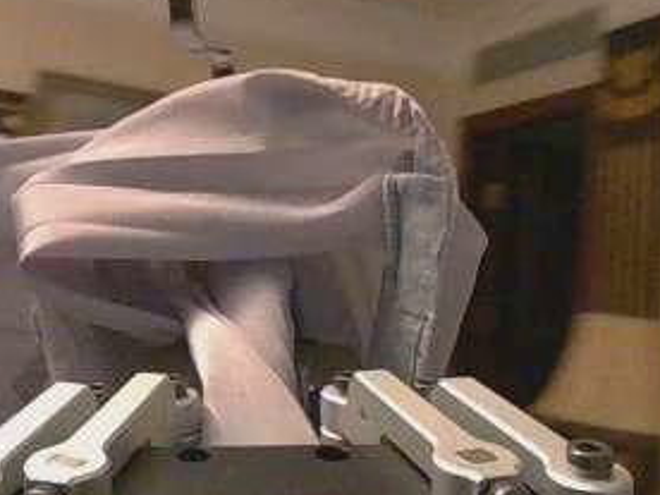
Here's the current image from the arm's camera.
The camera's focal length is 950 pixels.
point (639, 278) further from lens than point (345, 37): nope
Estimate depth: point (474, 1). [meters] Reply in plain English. The distance between the lens and point (474, 1) is 3.75 m.
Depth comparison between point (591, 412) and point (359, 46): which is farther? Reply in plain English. Out of point (591, 412) and point (359, 46), the one further from the camera is point (359, 46).
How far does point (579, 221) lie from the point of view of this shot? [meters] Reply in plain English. The camera depth at point (579, 221) is 3.45 m.
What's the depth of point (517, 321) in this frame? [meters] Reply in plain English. The camera is separated from point (517, 321) by 3.72 m.
